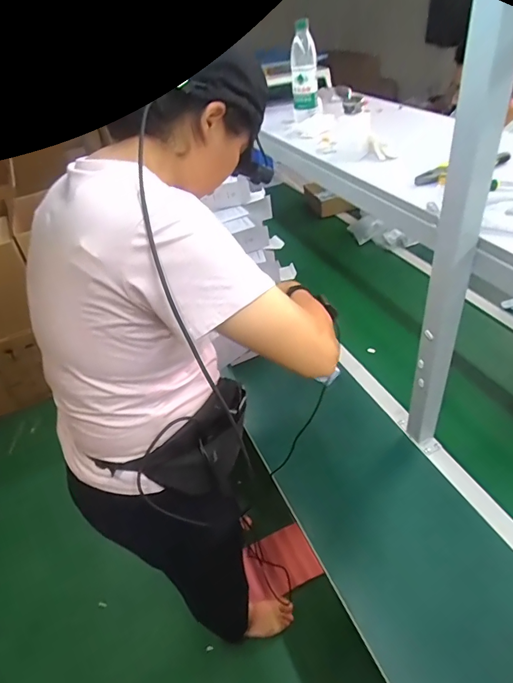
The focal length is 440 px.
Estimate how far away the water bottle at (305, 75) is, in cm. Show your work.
Edges: (302, 18), (306, 118)
True size ≈ 25.5 cm
Size in pixels = √((306 - 302)² + (118 - 18)²) = 100 px
Distance from the camera = focal length × true size / size in pixels = 440 × 25.5 / 100 = 112.2 cm
